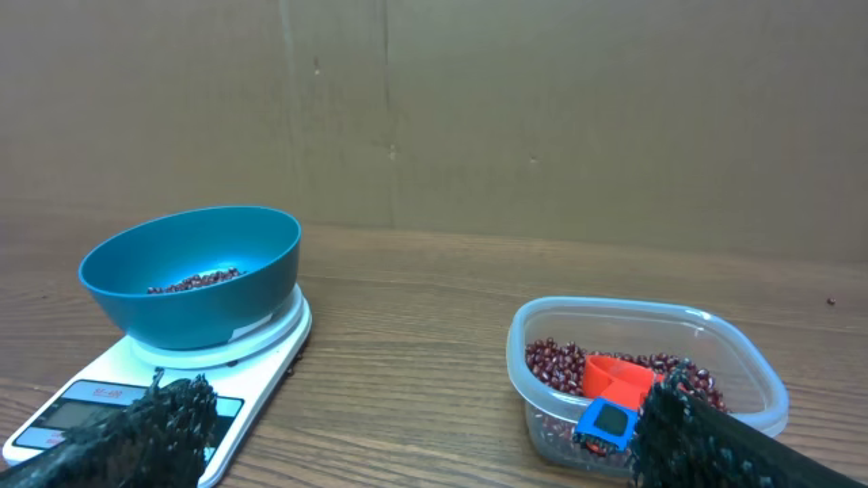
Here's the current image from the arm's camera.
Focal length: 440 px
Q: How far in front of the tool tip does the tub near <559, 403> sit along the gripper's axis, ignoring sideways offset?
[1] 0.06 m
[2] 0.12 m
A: 2
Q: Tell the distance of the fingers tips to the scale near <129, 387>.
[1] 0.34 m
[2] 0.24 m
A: 1
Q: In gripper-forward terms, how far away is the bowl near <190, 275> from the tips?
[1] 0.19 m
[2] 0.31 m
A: 2
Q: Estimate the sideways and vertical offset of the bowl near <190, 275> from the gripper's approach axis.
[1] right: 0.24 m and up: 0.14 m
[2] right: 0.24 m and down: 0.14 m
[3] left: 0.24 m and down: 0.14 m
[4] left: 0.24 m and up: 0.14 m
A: 3
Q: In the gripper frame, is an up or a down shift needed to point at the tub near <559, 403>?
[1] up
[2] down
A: 2
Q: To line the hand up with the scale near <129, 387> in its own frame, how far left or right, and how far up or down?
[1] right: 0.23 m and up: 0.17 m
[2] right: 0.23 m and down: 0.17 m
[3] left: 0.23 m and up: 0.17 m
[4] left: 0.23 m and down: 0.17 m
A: 4
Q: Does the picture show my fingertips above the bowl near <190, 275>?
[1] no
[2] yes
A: 1
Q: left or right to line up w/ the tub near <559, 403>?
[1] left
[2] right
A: 2
